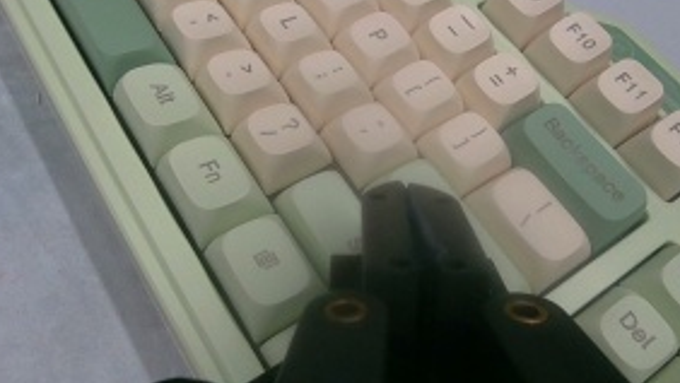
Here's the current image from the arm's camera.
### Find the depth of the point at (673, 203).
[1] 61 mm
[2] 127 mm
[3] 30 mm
[2] 127 mm

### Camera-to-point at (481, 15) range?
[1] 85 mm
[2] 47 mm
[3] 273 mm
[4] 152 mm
[4] 152 mm

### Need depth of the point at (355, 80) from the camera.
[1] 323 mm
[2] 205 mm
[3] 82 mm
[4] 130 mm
[4] 130 mm

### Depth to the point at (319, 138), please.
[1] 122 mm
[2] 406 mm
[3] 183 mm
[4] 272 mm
[1] 122 mm

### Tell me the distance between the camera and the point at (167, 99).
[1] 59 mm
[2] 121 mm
[2] 121 mm

